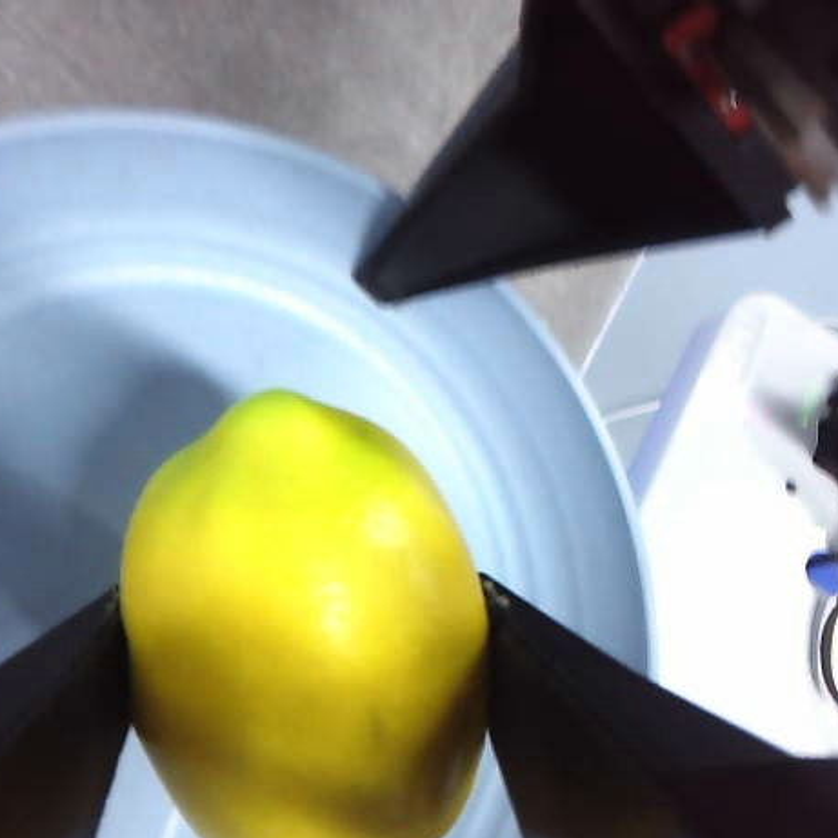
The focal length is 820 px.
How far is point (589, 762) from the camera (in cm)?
8.9
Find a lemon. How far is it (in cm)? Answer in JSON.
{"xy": [306, 608], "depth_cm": 10.1}
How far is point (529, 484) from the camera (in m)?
0.21
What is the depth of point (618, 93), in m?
0.14
